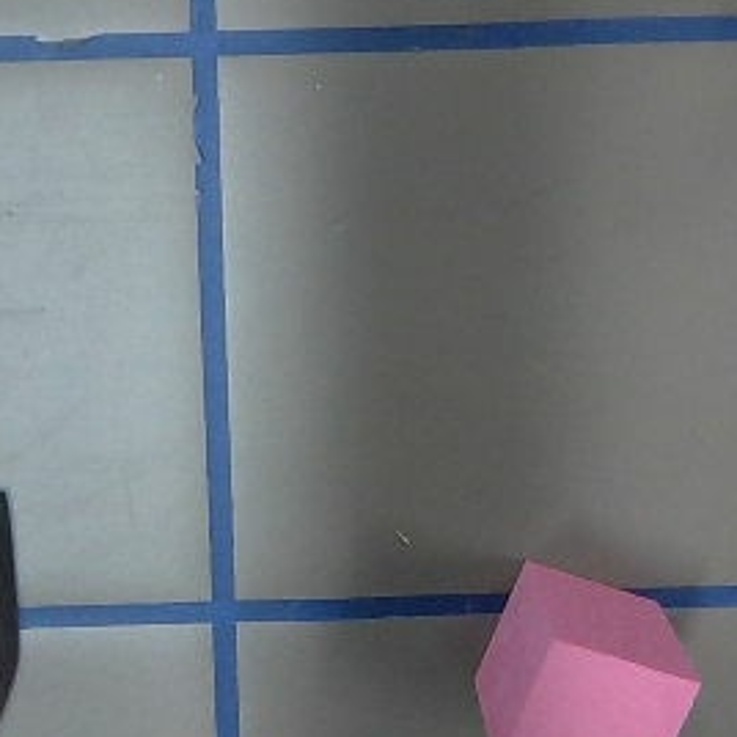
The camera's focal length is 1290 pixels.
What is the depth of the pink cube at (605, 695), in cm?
50.0
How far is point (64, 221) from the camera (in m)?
0.502
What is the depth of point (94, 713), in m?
0.547
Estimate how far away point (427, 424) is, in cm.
52.1
